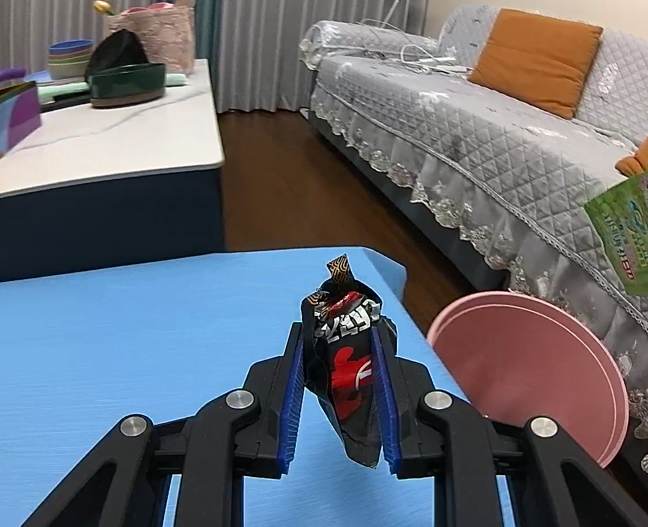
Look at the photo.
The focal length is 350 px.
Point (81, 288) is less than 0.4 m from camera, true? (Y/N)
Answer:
Y.
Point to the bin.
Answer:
(529, 370)
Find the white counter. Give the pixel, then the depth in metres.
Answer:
(83, 152), 0.296 m
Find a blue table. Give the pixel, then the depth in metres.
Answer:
(55, 359), 0.215 m
